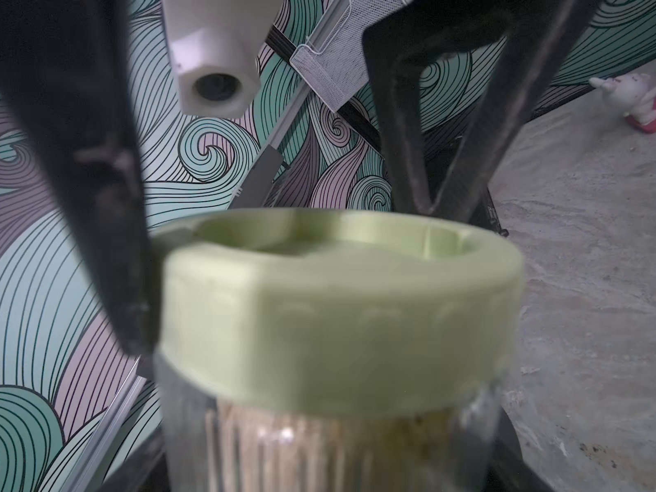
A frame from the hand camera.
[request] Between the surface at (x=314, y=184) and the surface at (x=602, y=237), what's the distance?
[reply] about 54.2 cm
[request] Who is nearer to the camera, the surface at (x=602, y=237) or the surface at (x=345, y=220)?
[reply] the surface at (x=345, y=220)
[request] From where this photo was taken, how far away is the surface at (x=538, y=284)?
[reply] about 40.8 cm
